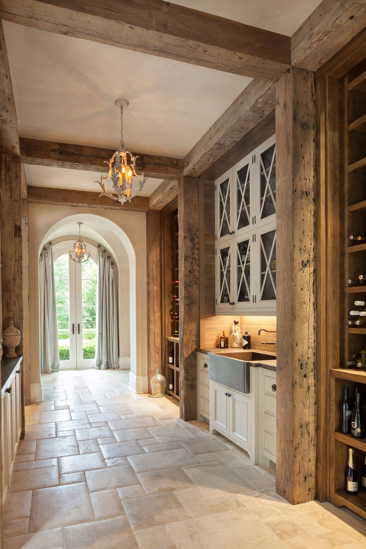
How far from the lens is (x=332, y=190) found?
2627mm

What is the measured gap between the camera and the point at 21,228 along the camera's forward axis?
4.04 meters

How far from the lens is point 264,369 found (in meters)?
3.20

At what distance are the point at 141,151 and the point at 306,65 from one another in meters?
2.29

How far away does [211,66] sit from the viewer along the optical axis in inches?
100

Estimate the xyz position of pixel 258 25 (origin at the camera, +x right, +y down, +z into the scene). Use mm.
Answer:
(466, -1546, 2469)

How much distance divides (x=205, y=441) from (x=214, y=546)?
1.66 metres

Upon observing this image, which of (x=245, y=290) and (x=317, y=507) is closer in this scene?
(x=317, y=507)

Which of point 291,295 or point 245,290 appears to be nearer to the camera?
point 291,295

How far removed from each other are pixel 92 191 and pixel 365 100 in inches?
162

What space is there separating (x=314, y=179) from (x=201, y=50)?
3.54 ft

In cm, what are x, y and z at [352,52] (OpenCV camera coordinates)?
(101, -133, 238)

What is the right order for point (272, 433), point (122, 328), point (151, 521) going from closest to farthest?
point (151, 521), point (272, 433), point (122, 328)

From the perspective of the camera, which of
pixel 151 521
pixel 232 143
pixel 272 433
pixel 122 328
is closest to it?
pixel 151 521

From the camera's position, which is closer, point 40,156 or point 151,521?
point 151,521

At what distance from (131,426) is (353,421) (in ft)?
8.45

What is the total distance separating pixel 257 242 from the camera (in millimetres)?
3711

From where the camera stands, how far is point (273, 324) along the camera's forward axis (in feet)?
13.4

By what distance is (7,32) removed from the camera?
2.46 meters

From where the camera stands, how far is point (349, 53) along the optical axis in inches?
94.2

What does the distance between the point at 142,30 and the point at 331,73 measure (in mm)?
1259

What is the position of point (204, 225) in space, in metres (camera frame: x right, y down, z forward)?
(0.25, -0.57, 4.68)

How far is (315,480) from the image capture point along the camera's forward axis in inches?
103
